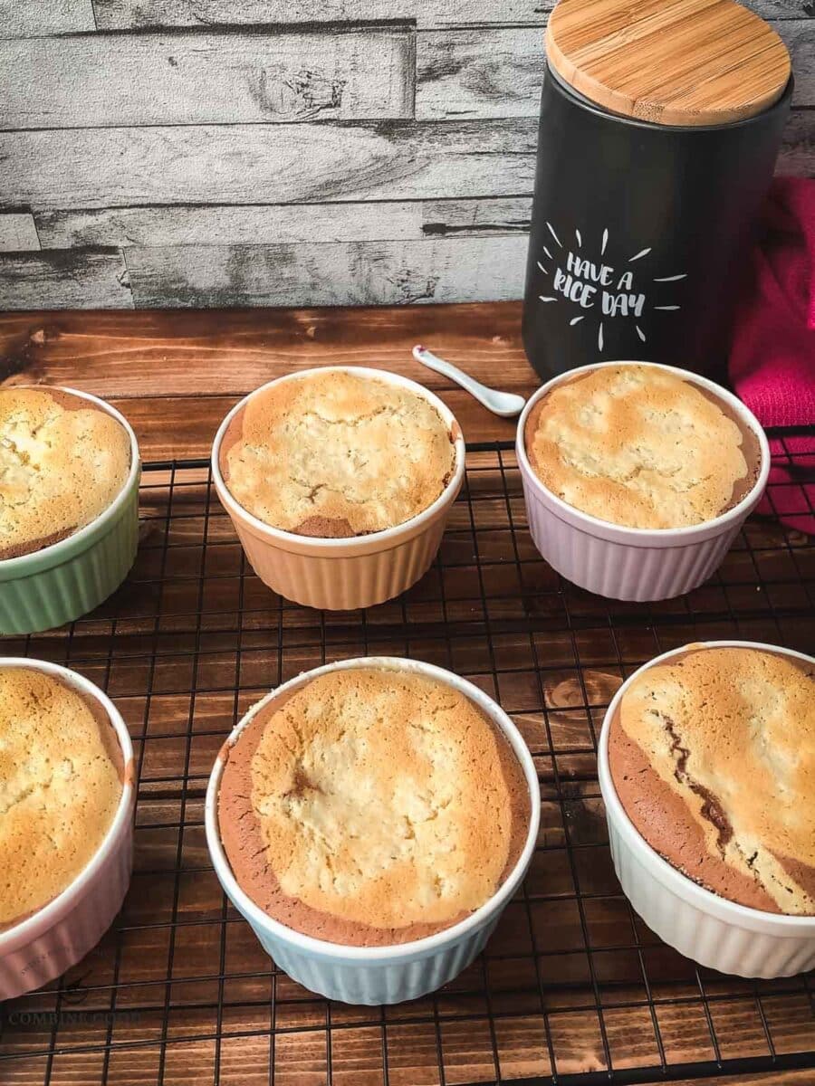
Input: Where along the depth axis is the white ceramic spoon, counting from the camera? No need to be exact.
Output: 66 cm.
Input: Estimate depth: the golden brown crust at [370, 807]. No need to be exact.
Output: 48 cm.
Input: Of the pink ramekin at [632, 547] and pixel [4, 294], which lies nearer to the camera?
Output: The pink ramekin at [632, 547].
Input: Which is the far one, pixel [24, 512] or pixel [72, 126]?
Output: Pixel [72, 126].
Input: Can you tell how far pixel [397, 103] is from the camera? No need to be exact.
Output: 64 cm.
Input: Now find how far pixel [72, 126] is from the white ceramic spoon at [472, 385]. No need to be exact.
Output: 19 cm.
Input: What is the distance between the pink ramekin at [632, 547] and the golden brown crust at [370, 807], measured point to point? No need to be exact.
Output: 14 cm.
